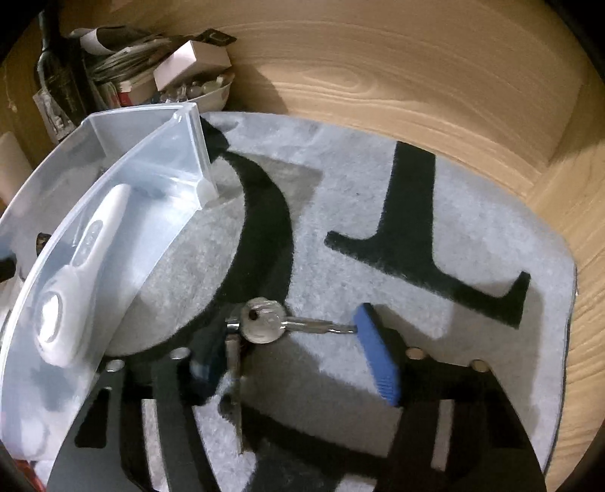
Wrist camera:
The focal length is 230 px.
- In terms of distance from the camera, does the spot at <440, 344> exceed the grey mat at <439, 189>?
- no
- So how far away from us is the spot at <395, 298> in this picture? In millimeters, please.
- about 124 mm
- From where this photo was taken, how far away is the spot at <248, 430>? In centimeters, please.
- about 8.6 cm
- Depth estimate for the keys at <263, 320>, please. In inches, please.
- about 4.5 in
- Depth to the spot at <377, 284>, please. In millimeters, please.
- about 129 mm
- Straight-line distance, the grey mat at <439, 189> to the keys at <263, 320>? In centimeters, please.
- about 17.3 cm
